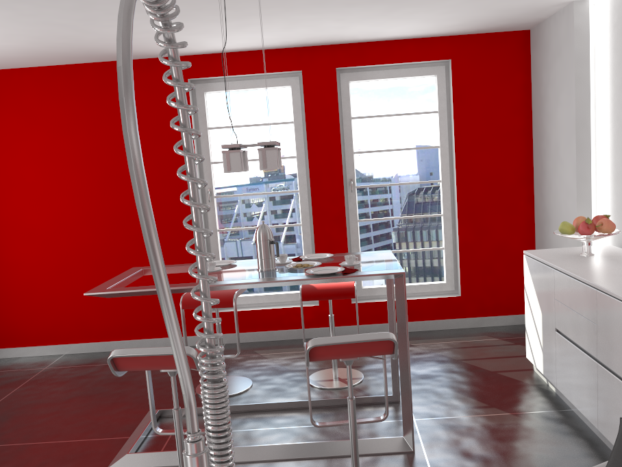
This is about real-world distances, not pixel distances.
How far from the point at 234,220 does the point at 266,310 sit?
879 mm

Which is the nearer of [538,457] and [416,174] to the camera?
[538,457]

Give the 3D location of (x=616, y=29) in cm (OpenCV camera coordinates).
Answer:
(208, -138, 410)

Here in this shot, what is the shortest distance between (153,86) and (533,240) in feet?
12.0

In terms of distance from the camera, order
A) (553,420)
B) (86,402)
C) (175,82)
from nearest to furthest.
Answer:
(175,82), (553,420), (86,402)

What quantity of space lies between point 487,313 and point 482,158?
4.63 feet

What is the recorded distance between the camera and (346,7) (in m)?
4.07

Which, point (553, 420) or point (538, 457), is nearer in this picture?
point (538, 457)

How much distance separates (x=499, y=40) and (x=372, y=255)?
104 inches

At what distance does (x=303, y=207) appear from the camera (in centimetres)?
558

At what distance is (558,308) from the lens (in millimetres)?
3634

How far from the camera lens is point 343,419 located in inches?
149

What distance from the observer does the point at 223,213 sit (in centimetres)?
563

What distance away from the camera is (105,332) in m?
5.67

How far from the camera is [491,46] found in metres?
5.25

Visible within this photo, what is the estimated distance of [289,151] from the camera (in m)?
5.54

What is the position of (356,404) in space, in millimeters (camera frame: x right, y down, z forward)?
(302, 1128, 3993)

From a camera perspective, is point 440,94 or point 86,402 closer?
point 86,402

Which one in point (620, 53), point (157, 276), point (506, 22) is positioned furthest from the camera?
point (506, 22)

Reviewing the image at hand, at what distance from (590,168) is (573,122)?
14.1 inches

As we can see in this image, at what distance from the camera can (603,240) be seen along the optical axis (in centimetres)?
451

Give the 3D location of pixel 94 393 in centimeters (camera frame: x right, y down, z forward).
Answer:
(-163, 120, 459)

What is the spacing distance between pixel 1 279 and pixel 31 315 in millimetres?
431
